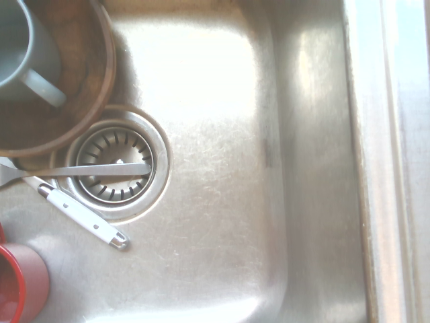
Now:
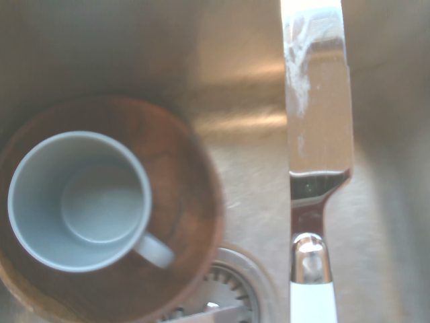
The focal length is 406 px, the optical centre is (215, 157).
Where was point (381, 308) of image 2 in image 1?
[254, 162]
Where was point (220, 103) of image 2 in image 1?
out of view
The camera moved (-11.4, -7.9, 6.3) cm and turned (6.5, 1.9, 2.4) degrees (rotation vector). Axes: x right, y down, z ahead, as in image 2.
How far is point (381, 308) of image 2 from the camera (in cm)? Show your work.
Same point in image 1: (254, 162)
Lens distortion: small
Corrected for the turn = (254, 162) rotated by (-6.5, -1.9, -2.4) degrees = (242, 207)
Shift in x = 242 - 381 = -139 px
Pixels from centre = 242 - 215 = 27 px
Depth = (focal length * move right - pixels from centre * move ahead) / shift = (406 * (-11.4) - 27 * 6.3) / (-139) = (-4628.4 - 170.1) / (-139) = -4798.5 / (-139) = 34.5 cm
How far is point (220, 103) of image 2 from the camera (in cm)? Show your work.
Same point in image 1: out of view, so can't triangulate
Depth by eye ≈ 38.9 cm
